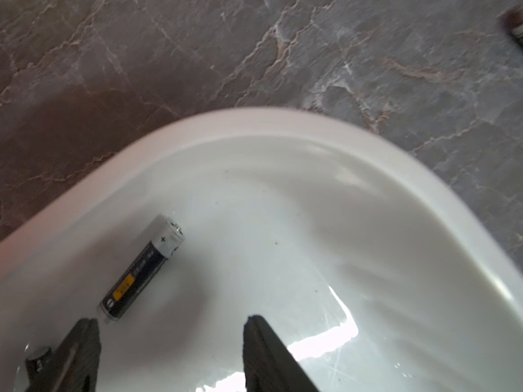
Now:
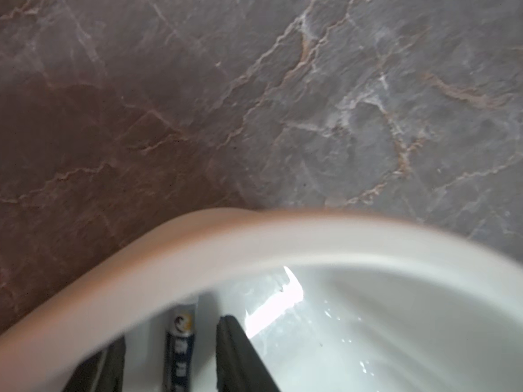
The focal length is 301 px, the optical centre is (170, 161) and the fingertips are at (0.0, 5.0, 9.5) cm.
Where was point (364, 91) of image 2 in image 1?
[332, 77]
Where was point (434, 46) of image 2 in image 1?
[388, 37]
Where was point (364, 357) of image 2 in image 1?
[356, 299]
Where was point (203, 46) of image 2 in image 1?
[199, 55]
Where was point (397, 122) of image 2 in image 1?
[364, 100]
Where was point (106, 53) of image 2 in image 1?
[128, 66]
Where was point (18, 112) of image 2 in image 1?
[66, 114]
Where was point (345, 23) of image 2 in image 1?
[311, 27]
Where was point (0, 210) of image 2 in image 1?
[53, 187]
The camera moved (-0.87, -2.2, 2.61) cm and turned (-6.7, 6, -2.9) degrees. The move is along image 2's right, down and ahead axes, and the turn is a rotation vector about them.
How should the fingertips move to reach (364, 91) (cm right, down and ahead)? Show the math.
Match in image 1: (332, 77)
Lens distortion: small
Without the rotation = (332, 77) rotated by (6.7, -6, 2.9) degrees = (303, 51)
Disparity in x = 303 - 364 = -61 px
Pixels from centre = 303 - 170 = 133 px
Depth = (focal length × move right - pixels from centre × move ahead) / disparity = (301 × (-0.87) - 133 × 2.61) / (-61) = (-261.87 - 347.13) / (-61) = -609 / (-61) = 10.0 cm
Right of the camera = (x - centre x) × depth / focal length = (364 - 170) × 10.0 / 301 = 6.4 cm
Down from the camera = (y - centre y) × depth / focal length = (91 - 161) × 10.0 / 301 = -2.3 cm
From the fingertips = (right, down, depth) - fingertips = (6.4, -2.3, 10.0) - (0.0, 5.0, 9.5) = (6.4, -7.3, 0.5) cm
Between the fingers? no
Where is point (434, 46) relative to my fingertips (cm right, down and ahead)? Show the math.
Match in image 1: (388, 37)
Lens distortion: small
Without the rotation = (388, 37) rotated by (6.7, -6, 2.9) degrees = (360, 15)
Disparity in x = 360 - 434 = -74 px
Pixels from centre = 360 - 170 = 190 px
Depth = (focal length × move right - pixels from centre × move ahead) / disparity = (301 × (-0.87) - 190 × 2.61) / (-74) = (-261.87 - 495.9) / (-74) = -757.77 / (-74) = 10.2 cm
Right of the camera ≈ 9.0 cm
Down from the camera ≈ -3.7 cm
From the fingertips = (right, down, depth) - fingertips = (9.0, -3.7, 10.2) - (0.0, 5.0, 9.5) = (9.0, -8.7, 0.7) cm
Between the fingers? no
